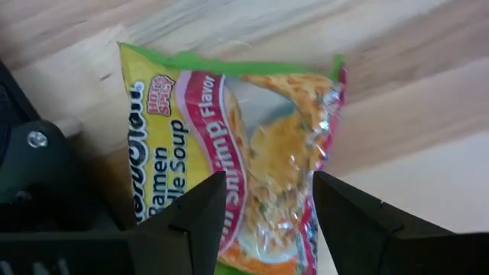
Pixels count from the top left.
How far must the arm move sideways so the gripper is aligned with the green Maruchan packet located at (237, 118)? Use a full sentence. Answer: Laterally, the green Maruchan packet located at (237, 118) lies away from the gripper tips by 1.4 centimetres to the left.
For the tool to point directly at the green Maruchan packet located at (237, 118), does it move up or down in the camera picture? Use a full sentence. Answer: To point straight at the green Maruchan packet located at (237, 118), the robot's hand shifts in its camera picture up.
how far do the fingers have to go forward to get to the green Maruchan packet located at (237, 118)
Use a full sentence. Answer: For the fingertips to be even with the green Maruchan packet located at (237, 118), the arm must advance 0.7 centimetres.
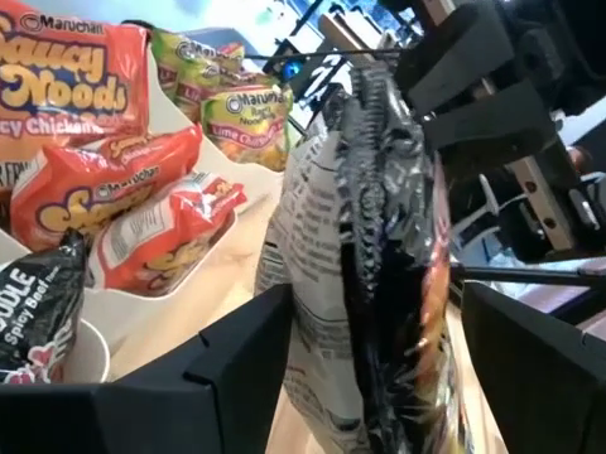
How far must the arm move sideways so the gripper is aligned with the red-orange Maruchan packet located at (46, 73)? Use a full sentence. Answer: Laterally, the red-orange Maruchan packet located at (46, 73) lies away from the gripper tips by 18.1 centimetres to the left.
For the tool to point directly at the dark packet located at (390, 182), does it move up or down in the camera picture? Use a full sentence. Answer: To point straight at the dark packet located at (390, 182), the robot's hand shifts in its camera picture up.
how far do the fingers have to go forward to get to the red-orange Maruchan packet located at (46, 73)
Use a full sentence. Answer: For the fingertips to be even with the red-orange Maruchan packet located at (46, 73), the arm must advance 15.7 centimetres.
